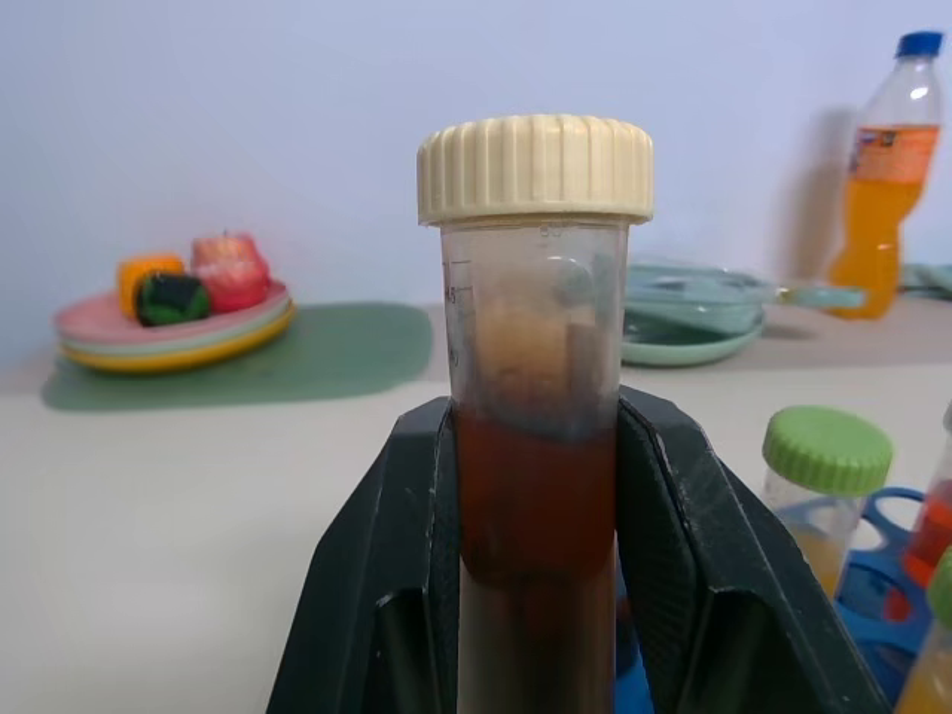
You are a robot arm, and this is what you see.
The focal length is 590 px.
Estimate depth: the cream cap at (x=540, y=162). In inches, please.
~2.8 in

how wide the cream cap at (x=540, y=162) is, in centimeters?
~1.2 cm

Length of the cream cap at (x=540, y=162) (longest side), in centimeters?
~3.1 cm

